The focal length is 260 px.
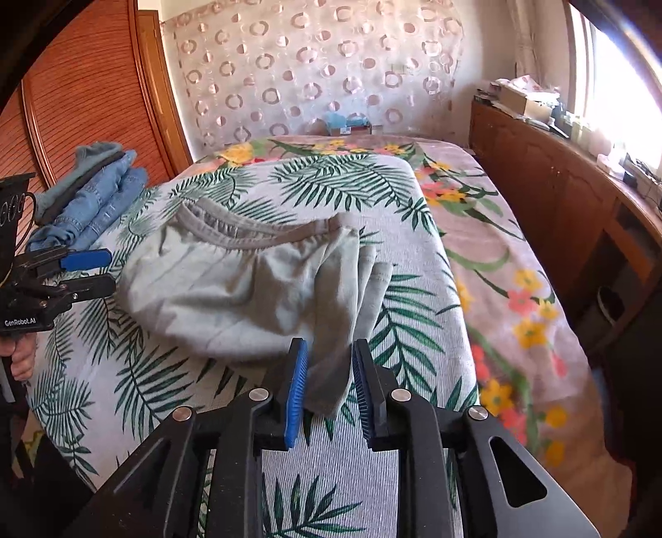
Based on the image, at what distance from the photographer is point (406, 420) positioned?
6.4 cm

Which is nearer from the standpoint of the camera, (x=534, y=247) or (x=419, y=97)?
(x=534, y=247)

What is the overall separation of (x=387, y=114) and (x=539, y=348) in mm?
1856

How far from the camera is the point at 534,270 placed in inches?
19.62

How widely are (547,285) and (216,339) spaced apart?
2.284 ft

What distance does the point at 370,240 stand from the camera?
0.214 m

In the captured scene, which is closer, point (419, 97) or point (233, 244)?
point (233, 244)

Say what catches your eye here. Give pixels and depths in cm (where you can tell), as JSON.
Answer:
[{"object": "blue box", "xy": [348, 122], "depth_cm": 161.5}, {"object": "wooden slatted door", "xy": [83, 104]}, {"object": "pants", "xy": [232, 290], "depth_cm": 15.6}, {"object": "long wooden cabinet", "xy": [559, 186]}]

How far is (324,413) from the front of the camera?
11.9 cm

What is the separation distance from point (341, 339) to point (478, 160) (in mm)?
1998

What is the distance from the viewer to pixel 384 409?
71 mm

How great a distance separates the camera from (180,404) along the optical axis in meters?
0.128

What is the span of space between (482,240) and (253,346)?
2.164ft

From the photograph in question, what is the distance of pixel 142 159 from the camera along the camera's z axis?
91.3cm

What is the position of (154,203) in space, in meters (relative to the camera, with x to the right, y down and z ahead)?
(-0.299, -0.137, 0.352)

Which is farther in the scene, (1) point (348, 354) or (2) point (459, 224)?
(2) point (459, 224)

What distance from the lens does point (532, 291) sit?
1.489 feet

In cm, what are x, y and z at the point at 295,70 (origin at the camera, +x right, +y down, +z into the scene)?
(-23.9, -157.2, 140.5)
